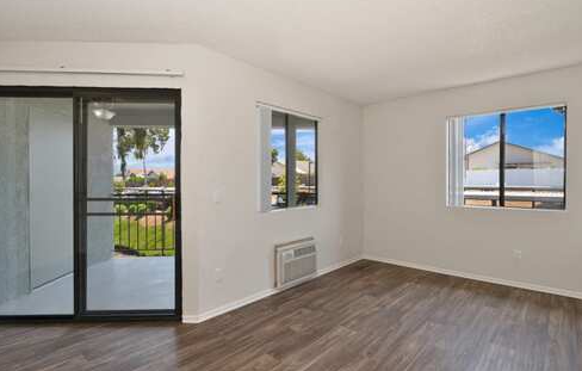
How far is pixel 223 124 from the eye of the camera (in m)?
3.11

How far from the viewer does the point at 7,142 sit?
119 inches

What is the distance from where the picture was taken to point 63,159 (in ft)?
10.2

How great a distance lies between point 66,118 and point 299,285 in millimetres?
3130

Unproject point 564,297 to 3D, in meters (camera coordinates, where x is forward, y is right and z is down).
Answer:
(3.44, 3.04, 1.24)

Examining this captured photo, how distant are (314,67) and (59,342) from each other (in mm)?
3519

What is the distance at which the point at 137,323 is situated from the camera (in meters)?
2.86

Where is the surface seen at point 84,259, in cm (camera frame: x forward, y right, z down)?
(290, -195, 70)

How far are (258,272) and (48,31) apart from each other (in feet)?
9.75

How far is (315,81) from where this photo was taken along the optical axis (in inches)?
156

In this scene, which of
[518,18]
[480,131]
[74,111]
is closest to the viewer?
[518,18]

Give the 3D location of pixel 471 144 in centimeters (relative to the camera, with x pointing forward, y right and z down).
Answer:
(425, 249, -56)

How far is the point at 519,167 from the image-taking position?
152 inches

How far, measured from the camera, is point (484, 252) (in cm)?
402

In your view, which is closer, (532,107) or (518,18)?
(518,18)

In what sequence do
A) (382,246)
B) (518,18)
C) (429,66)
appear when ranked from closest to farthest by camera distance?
(518,18) → (429,66) → (382,246)

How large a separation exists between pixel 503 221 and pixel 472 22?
257cm

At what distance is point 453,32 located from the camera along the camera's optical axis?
8.58 ft

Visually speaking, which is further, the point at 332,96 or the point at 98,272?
the point at 332,96

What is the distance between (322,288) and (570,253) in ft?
9.18

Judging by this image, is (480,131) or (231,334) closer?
(231,334)

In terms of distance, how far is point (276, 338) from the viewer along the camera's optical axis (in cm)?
260

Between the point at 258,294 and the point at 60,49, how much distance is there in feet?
10.1
